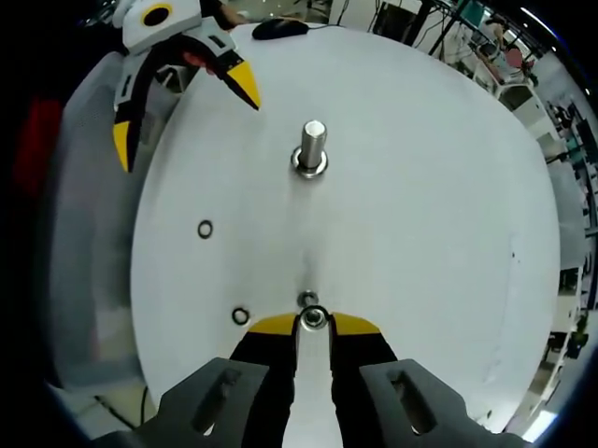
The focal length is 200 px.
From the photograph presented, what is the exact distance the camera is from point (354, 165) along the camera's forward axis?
0.671 feet

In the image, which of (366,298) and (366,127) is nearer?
(366,298)

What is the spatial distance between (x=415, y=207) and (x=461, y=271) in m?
0.110

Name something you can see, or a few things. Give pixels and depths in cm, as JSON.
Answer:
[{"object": "small washer", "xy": [315, 317], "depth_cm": 12.5}]

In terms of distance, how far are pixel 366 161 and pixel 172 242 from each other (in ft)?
0.763

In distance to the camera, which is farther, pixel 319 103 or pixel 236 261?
pixel 319 103

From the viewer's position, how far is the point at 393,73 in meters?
0.241

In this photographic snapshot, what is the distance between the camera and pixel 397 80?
0.780ft

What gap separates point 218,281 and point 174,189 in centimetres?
11.8

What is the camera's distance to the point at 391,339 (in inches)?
7.00

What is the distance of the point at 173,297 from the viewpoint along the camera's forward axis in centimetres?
17.1

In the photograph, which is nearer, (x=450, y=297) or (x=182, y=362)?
(x=182, y=362)

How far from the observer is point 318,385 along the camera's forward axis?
16.6 cm

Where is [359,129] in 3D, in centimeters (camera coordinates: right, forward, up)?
(6.5, 21.3, 12.0)

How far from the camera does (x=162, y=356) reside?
0.516 ft

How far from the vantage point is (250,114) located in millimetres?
209

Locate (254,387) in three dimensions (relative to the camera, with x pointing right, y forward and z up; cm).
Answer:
(-1.6, 4.5, -4.9)

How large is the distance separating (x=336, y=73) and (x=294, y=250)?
10.45 inches
